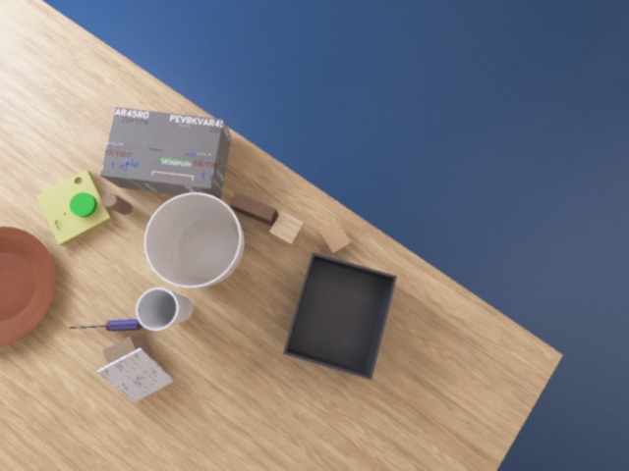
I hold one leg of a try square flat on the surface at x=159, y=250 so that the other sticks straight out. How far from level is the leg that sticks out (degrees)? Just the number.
9
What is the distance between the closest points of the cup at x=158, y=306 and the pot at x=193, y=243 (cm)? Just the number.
1.0
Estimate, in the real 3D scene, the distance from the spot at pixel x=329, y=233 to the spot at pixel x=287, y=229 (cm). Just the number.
8.5
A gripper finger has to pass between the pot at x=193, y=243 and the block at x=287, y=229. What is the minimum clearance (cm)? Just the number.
4.8
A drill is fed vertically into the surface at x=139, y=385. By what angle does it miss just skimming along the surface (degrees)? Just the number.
44
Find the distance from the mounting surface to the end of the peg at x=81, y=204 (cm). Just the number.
1.0
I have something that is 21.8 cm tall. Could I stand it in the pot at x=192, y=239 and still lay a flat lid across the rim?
nope
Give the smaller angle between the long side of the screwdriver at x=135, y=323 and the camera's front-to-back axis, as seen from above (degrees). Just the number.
87
